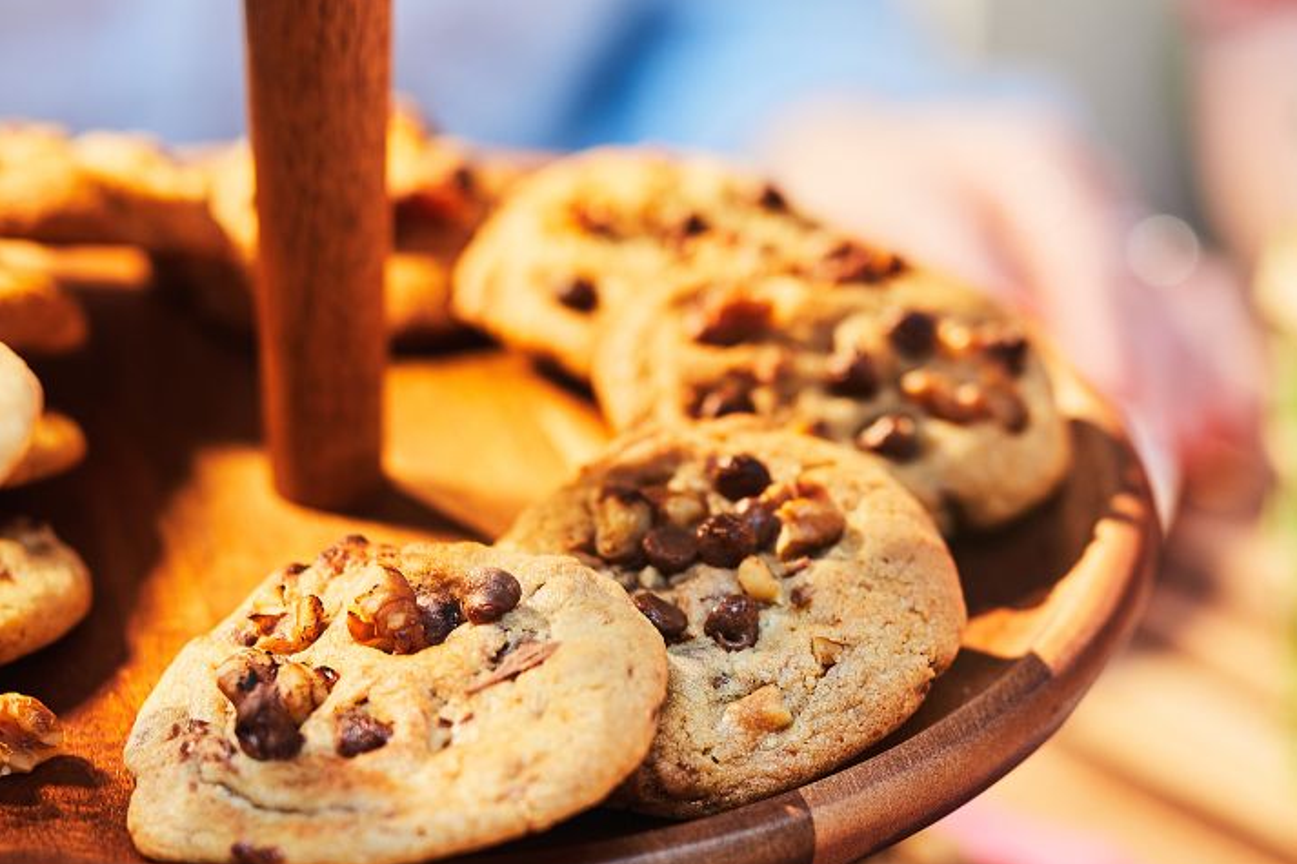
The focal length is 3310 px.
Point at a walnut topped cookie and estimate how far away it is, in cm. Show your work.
Location: (395, 712)
Edges: (133, 773), (661, 646)
Span in the image = sqrt((661 - 133)^2 + (773 - 646)^2) = 543 px
Physical span ≈ 7.9 cm
Distance from the camera = focal length * physical span / span in the image = 3310 * 7.9 / 543 = 48.2 cm
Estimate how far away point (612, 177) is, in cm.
63.7
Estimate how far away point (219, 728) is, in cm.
48.1
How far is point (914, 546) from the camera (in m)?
0.521
